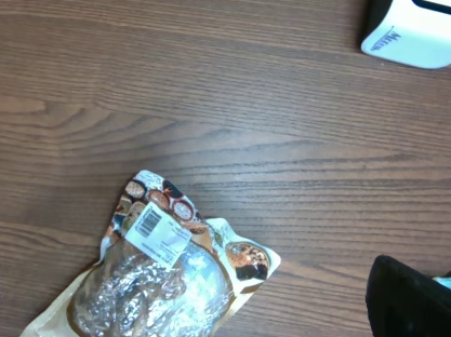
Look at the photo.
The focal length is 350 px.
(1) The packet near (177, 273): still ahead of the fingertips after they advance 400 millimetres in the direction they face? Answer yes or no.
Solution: No.
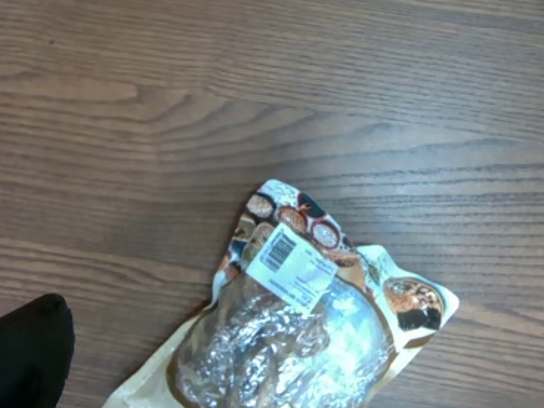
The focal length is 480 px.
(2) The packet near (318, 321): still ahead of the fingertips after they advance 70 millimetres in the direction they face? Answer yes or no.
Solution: Yes.
